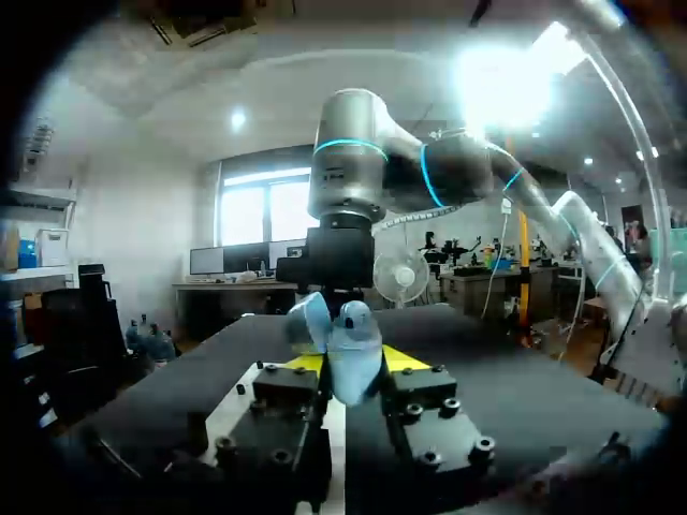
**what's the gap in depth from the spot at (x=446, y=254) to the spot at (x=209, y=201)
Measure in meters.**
Close to 0.97 m.

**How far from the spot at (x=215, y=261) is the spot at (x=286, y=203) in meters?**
Roughly 1.22 m in a straight line.

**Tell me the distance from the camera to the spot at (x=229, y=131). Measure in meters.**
That's 2.15 m.

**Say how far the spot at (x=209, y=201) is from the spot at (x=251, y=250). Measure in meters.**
~1.23 m

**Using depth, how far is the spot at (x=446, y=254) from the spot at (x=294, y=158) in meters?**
roughly 2.34 m

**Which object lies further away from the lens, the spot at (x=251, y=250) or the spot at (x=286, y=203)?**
The spot at (x=286, y=203) is deeper.

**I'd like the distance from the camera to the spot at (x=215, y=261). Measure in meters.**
That's 2.45 m.

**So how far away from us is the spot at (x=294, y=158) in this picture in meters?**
Depth: 2.81 m.

